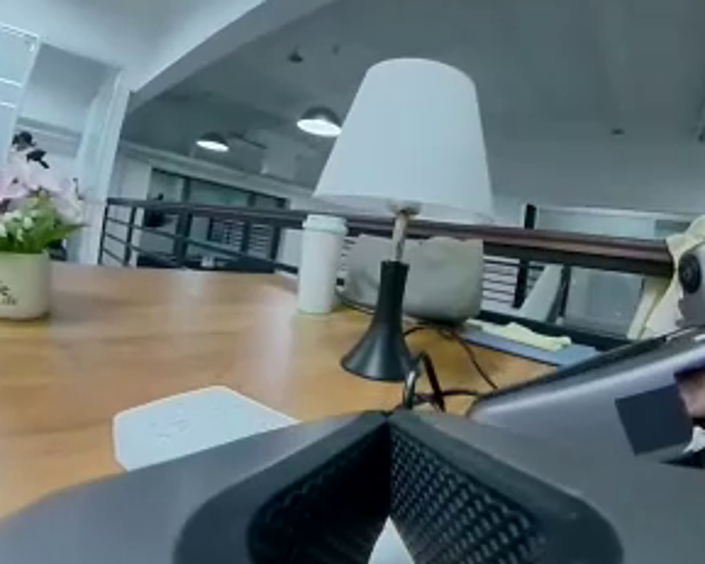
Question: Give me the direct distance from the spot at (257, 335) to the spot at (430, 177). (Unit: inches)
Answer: ~12.8 inches

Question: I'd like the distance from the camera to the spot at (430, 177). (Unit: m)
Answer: ~0.330 meters

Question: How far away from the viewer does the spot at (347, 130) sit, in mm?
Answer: ~376 millimeters

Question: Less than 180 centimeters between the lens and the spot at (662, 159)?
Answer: nope

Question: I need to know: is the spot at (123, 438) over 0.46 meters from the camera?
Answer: nope

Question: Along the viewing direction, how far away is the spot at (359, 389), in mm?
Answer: ~383 millimeters

